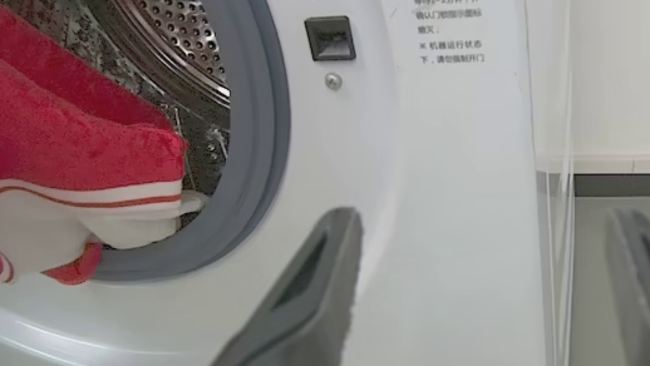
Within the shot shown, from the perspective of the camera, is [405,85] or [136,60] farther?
[136,60]

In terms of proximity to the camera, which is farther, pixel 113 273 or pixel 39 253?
pixel 113 273

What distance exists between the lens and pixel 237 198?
395 mm

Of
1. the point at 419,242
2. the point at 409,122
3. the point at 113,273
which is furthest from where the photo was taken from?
the point at 113,273

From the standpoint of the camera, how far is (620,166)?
2.906ft

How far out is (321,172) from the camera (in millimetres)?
365

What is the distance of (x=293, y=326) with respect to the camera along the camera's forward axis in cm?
8.7

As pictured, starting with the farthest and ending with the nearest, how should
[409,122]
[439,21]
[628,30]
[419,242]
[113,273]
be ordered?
[628,30] > [113,273] > [419,242] > [409,122] > [439,21]

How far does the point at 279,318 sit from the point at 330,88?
9.84 inches

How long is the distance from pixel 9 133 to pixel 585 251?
0.711 m

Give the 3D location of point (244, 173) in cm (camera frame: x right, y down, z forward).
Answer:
(-4.5, -0.6, 38.1)

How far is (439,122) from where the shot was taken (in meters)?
0.296

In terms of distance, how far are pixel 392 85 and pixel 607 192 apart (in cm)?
73.5

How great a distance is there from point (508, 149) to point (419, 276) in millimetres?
102

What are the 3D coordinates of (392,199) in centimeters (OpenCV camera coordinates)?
(3.6, 0.9, 33.5)

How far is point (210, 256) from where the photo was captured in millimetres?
434

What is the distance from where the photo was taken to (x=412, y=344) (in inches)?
15.36

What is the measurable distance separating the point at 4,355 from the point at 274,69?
14.64 inches

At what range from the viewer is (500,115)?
28.3 cm

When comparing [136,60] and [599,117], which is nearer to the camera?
[136,60]

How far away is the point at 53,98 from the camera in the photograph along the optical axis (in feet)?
1.139

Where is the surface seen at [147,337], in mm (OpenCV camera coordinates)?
(-131, 118, 512)

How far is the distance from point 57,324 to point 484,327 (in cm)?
35.2
